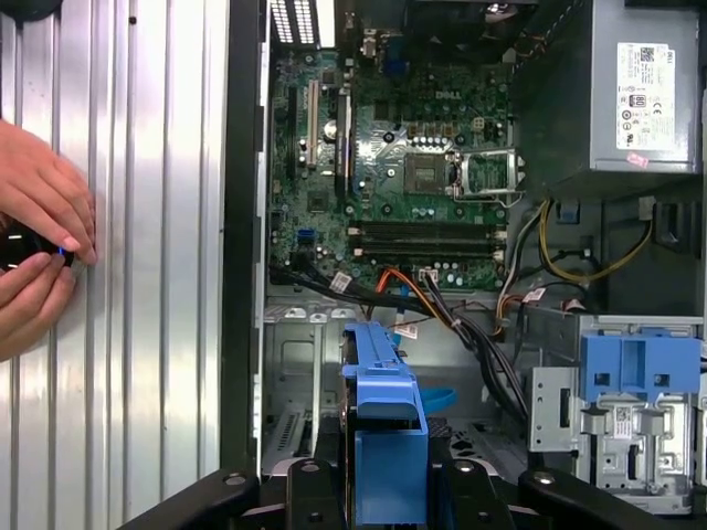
At what distance from the camera does the spot at pixel [604, 378] appear? Roughly 306 millimeters.
At what distance from the camera does the spot at pixel [133, 125] appear? Roughly 469 millimeters.
At what distance from the camera does the spot at pixel [438, 166] appear? Roughly 452 millimeters.
At what distance from the camera does the spot at pixel [199, 141] appear? Roughly 469 millimeters.
At what distance from the camera does the spot at pixel [634, 190] appear? Roughly 380 millimeters.
At what distance from the camera does the spot at pixel [128, 508] appear? Roughly 465 millimeters.
